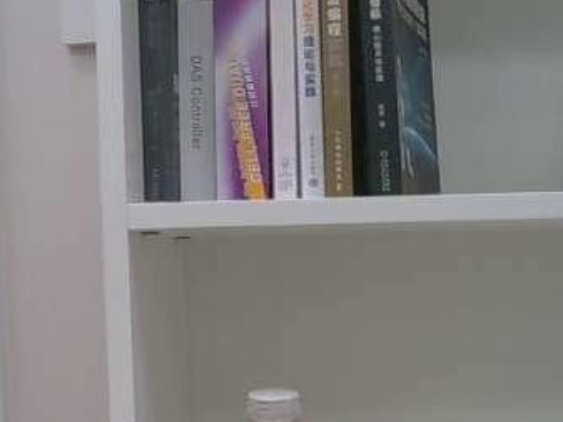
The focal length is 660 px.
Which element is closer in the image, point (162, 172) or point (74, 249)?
point (162, 172)

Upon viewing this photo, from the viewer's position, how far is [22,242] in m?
0.70

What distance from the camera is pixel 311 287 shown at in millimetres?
679

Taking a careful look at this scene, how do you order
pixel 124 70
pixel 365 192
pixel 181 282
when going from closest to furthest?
pixel 124 70 < pixel 365 192 < pixel 181 282

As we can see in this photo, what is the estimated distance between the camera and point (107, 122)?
1.484 feet

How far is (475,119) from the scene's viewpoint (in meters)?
0.69

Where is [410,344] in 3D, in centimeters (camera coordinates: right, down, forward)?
(13.3, 13.8, 67.1)

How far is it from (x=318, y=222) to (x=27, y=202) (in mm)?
392

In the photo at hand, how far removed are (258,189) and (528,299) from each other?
1.085 ft

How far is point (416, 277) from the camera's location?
26.62 inches

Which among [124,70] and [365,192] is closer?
[124,70]

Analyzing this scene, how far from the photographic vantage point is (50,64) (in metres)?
0.71

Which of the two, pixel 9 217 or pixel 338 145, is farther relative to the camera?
pixel 9 217

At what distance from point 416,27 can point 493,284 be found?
0.863 feet

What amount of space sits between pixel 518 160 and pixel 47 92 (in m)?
0.49

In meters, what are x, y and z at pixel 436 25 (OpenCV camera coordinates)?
(0.155, -0.183, 0.691)

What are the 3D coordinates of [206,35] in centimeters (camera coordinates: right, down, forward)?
(-5.9, -13.6, 53.3)

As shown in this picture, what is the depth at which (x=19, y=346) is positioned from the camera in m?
0.69

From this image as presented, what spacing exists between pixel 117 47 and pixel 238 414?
0.39m

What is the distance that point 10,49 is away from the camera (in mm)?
713

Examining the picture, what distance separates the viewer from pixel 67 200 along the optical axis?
700 millimetres

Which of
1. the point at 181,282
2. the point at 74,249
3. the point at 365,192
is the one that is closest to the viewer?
the point at 365,192

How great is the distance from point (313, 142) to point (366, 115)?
0.145 feet
